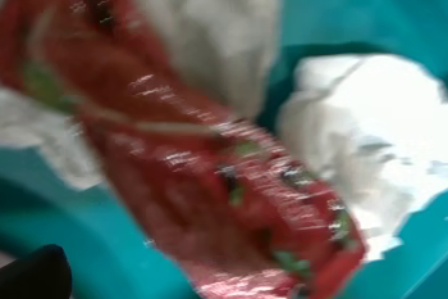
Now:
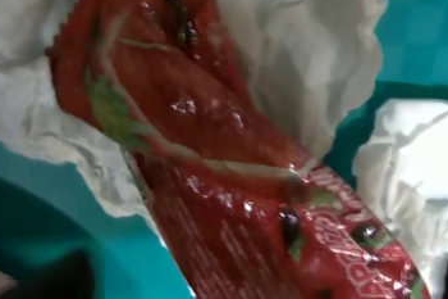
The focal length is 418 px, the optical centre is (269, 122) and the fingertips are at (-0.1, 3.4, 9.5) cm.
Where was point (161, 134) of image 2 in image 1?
[94, 104]
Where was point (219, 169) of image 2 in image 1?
[151, 130]
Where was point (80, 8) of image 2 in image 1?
[9, 9]
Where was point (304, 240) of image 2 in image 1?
[242, 188]
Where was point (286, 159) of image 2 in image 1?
[209, 117]
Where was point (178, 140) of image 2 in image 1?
[110, 108]
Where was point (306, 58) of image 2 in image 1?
[222, 31]
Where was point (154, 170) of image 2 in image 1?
[102, 140]
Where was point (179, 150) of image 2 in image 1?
[112, 117]
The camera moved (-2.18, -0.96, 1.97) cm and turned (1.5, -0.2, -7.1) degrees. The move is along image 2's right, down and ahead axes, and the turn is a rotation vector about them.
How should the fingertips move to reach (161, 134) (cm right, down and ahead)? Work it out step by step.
Match in image 1: (94, 104)
Lens distortion: small
With the camera's turn undone = (94, 104) rotated by (-1.5, 0.2, 7.1) degrees = (99, 94)
Shift in x = 99 - 161 = -62 px
Pixels from centre = 99 - 269 = -170 px
Depth = (focal length * move right - pixels from centre * move ahead) / shift = (418 * (-2.18) - (-170) * 1.97) / (-62) = (-911.24 - (-334.9)) / (-62) = -576.34 / (-62) = 9.3 cm
Right of the camera = (x - centre x) * depth / focal length = (161 - 269) * 9.3 / 418 = -2.4 cm
Down from the camera = (y - centre y) * depth / focal length = (134 - 122) * 9.3 / 418 = 0.3 cm
From the fingertips = (right, down, depth) - fingertips = (-2.4, 0.3, 9.3) - (-0.1, 3.4, 9.5) = (-2.3, -3.1, -0.2) cm
If I closed now, would that point be between the fingertips? no
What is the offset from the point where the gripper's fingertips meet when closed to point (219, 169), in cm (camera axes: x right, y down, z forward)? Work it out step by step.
Match in image 1: (151, 130)
Lens distortion: small
With the camera's turn undone = (151, 130) rotated by (-1.5, 0.2, 7.1) degrees = (152, 126)
Shift in x = 152 - 219 = -67 px
Pixels from centre = 152 - 269 = -117 px
Depth = (focal length * move right - pixels from centre * move ahead) / shift = (418 * (-2.18) - (-117) * 1.97) / (-67) = (-911.24 - (-230.49)) / (-67) = -680.75 / (-67) = 10.2 cm
Right of the camera = (x - centre x) * depth / focal length = (219 - 269) * 10.2 / 418 = -1.2 cm
Down from the camera = (y - centre y) * depth / focal length = (169 - 122) * 10.2 / 418 = 1.1 cm
From the fingertips = (right, down, depth) - fingertips = (-1.2, 1.1, 10.2) - (-0.1, 3.4, 9.5) = (-1.1, -2.3, 0.7) cm
If I closed now, would that point be between the fingertips? no
